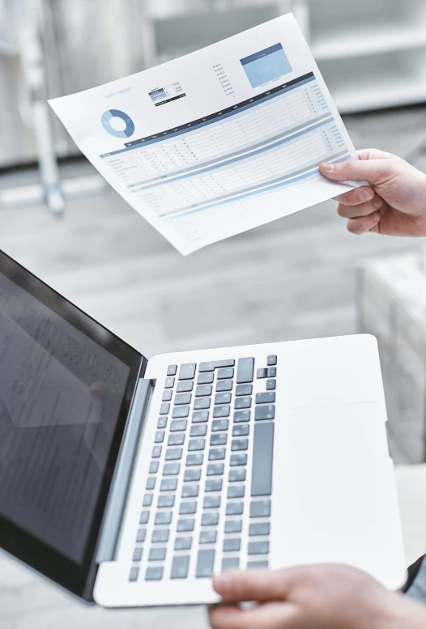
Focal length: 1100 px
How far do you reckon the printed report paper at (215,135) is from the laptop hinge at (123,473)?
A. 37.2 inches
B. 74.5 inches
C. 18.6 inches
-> C
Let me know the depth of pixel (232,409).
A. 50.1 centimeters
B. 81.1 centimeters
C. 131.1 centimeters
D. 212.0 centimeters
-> C
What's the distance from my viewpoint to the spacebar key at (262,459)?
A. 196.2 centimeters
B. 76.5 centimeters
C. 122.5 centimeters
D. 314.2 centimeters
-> C
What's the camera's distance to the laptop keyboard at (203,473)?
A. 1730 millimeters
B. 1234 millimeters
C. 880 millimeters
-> B
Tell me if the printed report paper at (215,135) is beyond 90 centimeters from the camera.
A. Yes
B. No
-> A
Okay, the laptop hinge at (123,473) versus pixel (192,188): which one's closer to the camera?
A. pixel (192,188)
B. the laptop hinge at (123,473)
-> B
